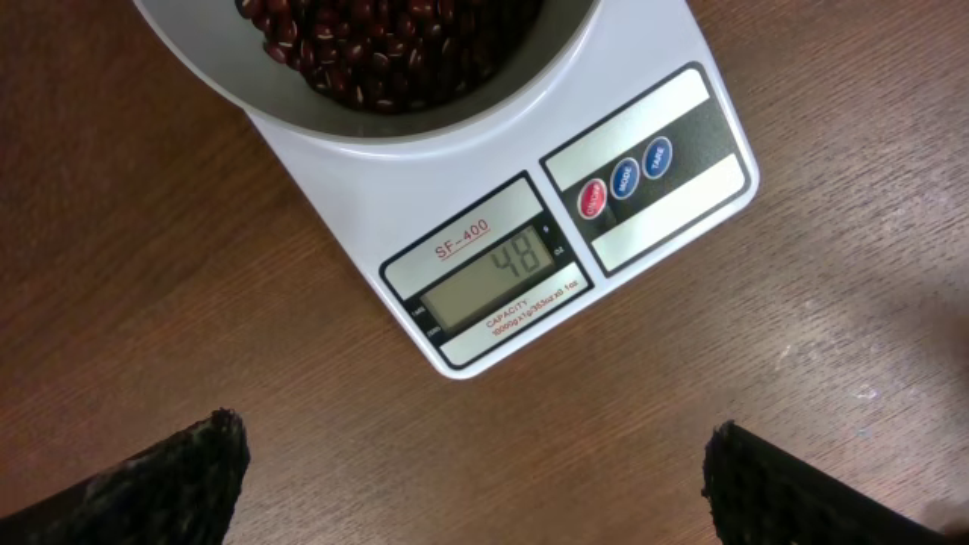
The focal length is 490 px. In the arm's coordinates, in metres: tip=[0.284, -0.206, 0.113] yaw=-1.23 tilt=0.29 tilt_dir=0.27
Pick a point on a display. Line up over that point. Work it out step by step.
Display: at (500, 285)
Going straight down, the gripper lands at: (477, 313)
Gap right in the picture ≈ 0.008 m
Gap up in the picture ≈ 0.012 m
Picture right, in the arm's axes = (cos(yaw), sin(yaw)) = (cos(-1.23), sin(-1.23)) = (0.334, -0.942)
Picture up, in the arm's axes = (-sin(yaw), cos(yaw)) = (0.942, 0.334)
Move = gap right × picture right + gap up × picture up = 0.008 × (0.334, -0.942) + 0.012 × (0.942, 0.334) = (0.014, -0.004) m
Goal = tip + move = (0.284, -0.206) + (0.014, -0.004) = (0.298, -0.210) m
Distance to move = √(0.014² + (-0.004)²) = 0.015 m
Lined up before moving (within 0.02 m)? 0.015 < 0.02, so yes
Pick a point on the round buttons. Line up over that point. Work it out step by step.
Round buttons: at (624, 170)
Going straight down, the gripper lands at: (477, 313)
Gap right in the picture ≈ 0.056 m
Gap up in the picture ≈ 0.058 m
Picture right, in the arm's axes = (cos(yaw), sin(yaw)) = (cos(-1.23), sin(-1.23)) = (0.334, -0.942)
Picture up, in the arm's axes = (-sin(yaw), cos(yaw)) = (0.942, 0.334)
Move = gap right × picture right + gap up × picture up = 0.056 × (0.334, -0.942) + 0.058 × (0.942, 0.334) = (0.073, -0.033) m
Goal = tip + move = (0.284, -0.206) + (0.073, -0.033) = (0.357, -0.239) m
Distance to move = √(0.073² + (-0.033)²) = 0.080 m
Lined up before moving (within 0.02 m)? 0.080 ≥ 0.02, so no
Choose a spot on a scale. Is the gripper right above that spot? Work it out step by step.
Scale: at (666, 227)
Going straight down, the gripper lands at: (477, 313)
Gap right in the picture ≈ 0.075 m
Gap up in the picture ≈ 0.036 m
Picture right, in the arm's axes = (cos(yaw), sin(yaw)) = (cos(-1.23), sin(-1.23)) = (0.334, -0.942)
Picture up, in the arm's axes = (-sin(yaw), cos(yaw)) = (0.942, 0.334)
Move = gap right × picture right + gap up × picture up = 0.075 × (0.334, -0.942) + 0.036 × (0.942, 0.334) = (0.059, -0.059) m
Goal = tip + move = (0.284, -0.206) + (0.059, -0.059) = (0.343, -0.265) m
Distance to move = √(0.059² + (-0.059)²) = 0.083 m
Lined up (within 0.02 m)? 0.083 ≥ 0.02, so no
